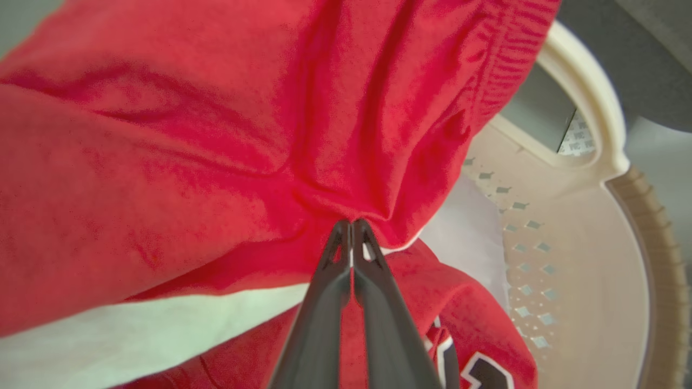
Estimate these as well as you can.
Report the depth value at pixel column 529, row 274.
6.0 inches

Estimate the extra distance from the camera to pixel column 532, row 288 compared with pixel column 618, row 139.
2.4 inches

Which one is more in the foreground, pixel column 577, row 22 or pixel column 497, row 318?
Pixel column 497, row 318

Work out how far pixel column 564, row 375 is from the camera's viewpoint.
4.7 inches

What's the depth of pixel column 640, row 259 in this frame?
4.0 inches

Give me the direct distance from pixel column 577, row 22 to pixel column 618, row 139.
7.9 inches

